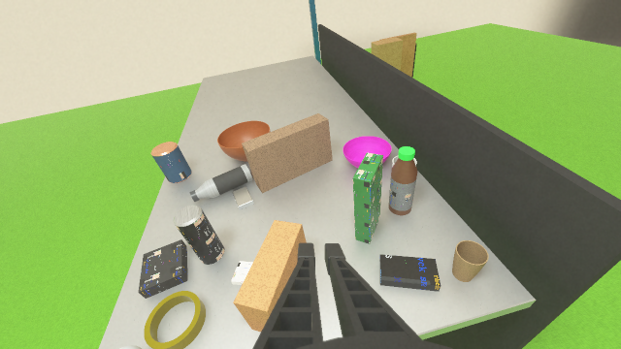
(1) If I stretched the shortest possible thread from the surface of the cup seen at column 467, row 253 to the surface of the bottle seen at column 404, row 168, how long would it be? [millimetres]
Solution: 134 mm.
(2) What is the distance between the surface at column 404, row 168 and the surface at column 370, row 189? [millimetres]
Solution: 114 mm.
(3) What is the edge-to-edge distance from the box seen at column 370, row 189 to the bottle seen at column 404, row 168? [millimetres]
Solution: 31 mm.
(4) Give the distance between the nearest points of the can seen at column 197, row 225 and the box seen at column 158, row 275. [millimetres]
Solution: 29 mm.
